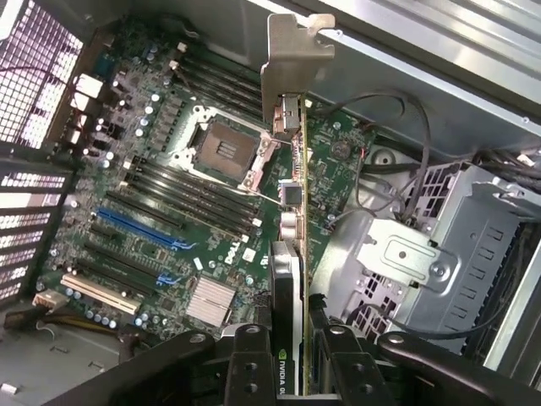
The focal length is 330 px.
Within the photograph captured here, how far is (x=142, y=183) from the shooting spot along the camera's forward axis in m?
0.360

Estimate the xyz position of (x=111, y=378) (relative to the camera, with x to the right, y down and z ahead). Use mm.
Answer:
(-39, 42, 81)

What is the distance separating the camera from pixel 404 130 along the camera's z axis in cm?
34.7

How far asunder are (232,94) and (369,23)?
18.2cm

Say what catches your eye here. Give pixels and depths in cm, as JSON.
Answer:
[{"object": "empty processor socket", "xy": [221, 150], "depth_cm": 36.3}, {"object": "motherboard", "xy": [211, 211], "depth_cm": 36.2}, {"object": "gpu", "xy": [289, 271], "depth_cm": 13.6}, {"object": "metal drive cage", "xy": [423, 254], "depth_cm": 29.0}]

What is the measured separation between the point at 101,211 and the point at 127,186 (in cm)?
4.3

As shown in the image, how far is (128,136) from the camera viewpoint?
36.2 centimetres

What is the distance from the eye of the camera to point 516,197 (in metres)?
0.238

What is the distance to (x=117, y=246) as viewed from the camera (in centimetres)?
36.5

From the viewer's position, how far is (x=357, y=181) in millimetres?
351

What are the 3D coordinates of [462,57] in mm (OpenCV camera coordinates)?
(126, -97, 215)

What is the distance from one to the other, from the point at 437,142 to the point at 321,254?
0.551 feet

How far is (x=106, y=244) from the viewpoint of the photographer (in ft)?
1.198

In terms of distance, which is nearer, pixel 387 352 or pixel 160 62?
pixel 387 352

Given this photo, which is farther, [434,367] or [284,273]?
[284,273]

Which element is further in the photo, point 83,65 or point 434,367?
point 83,65

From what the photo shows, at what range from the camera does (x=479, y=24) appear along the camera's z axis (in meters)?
0.212

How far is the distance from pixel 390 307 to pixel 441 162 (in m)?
0.176
